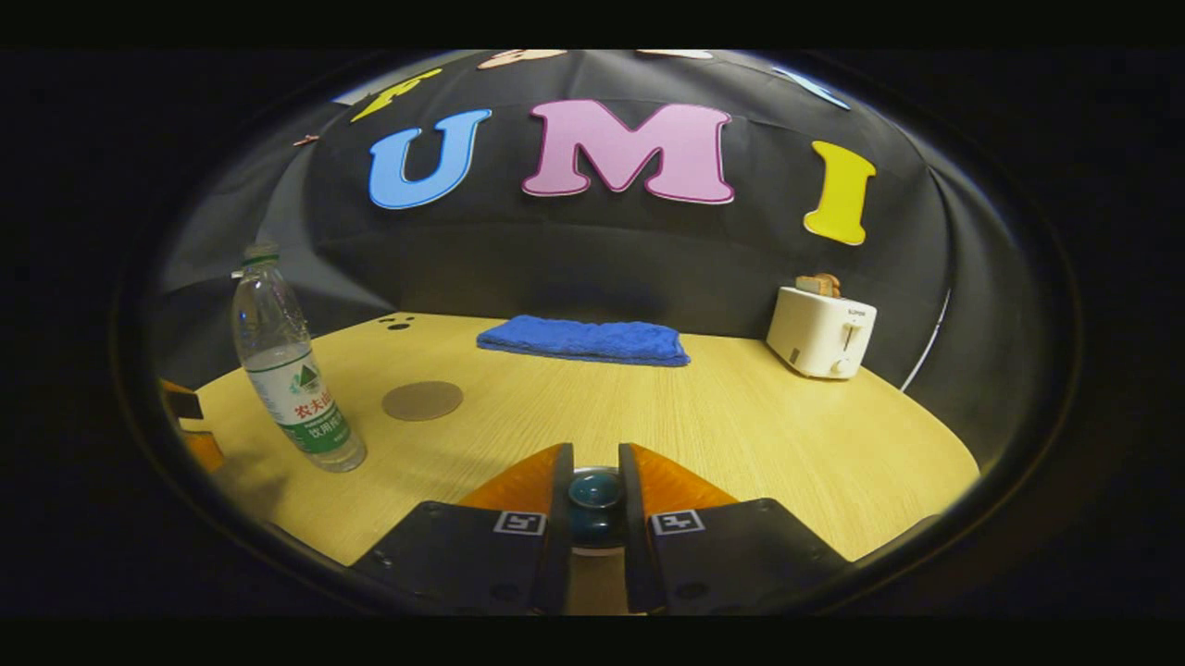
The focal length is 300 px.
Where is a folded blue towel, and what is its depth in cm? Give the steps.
Position in the image: (584, 339)
Opposite edges: (479, 334), (681, 346)
Apparent size = √((681 - 479)² + (346 - 334)²) = 202 px
Actual size ≈ 36.2 cm
Distance from the camera = focal length · actual size / apparent size = 300 · 36.2 / 202 = 53.8 cm
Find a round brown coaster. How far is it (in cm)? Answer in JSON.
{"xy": [423, 401], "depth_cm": 30.3}
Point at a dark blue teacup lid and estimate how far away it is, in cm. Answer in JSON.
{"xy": [594, 503], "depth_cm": 9.5}
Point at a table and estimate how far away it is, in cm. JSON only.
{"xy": [788, 436], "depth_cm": 25.6}
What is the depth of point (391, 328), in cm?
57.6
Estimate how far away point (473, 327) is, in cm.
60.3
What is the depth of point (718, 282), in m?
0.545
